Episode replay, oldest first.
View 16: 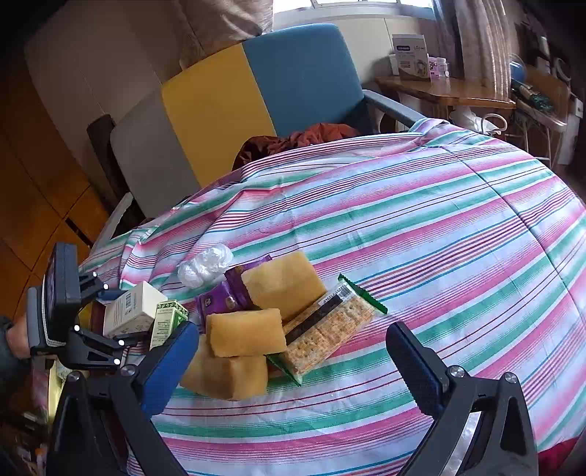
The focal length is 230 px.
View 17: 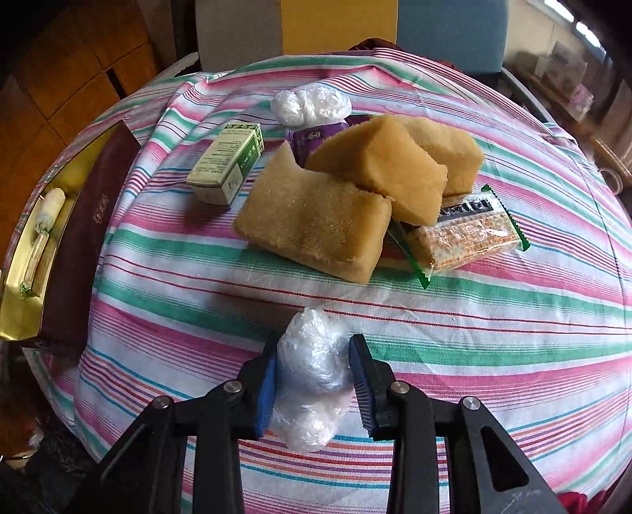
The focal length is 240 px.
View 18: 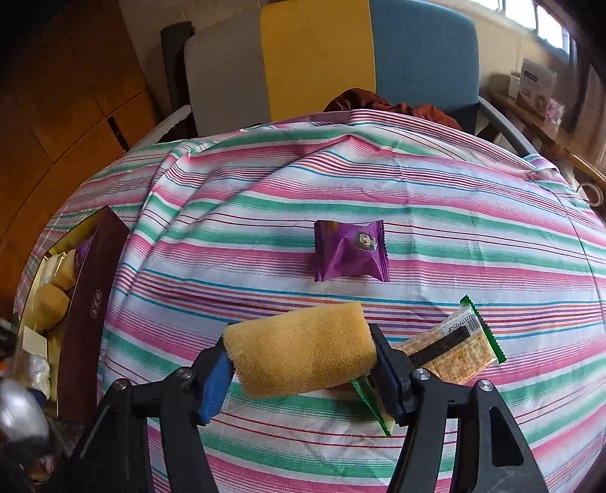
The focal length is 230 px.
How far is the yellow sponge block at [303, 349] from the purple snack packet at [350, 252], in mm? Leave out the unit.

92

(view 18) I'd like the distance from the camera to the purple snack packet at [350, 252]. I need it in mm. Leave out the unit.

165

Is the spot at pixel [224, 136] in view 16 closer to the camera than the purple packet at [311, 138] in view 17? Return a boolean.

false

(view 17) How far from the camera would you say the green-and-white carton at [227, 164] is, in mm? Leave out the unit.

150

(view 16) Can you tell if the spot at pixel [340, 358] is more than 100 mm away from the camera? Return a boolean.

true

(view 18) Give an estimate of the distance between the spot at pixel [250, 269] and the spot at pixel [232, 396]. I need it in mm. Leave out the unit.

107

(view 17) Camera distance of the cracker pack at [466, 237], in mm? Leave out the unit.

130

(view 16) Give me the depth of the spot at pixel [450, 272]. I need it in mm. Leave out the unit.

195

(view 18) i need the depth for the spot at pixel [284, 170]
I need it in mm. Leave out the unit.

246

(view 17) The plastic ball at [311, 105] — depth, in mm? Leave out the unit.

179

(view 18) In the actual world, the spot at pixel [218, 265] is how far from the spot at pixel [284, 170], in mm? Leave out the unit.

127

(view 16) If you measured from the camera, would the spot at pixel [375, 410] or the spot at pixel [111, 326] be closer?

spot at pixel [375, 410]

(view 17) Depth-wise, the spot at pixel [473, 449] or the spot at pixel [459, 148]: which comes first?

spot at pixel [473, 449]

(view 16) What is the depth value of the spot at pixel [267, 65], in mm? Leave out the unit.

592

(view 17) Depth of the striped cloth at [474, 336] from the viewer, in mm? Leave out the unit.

125

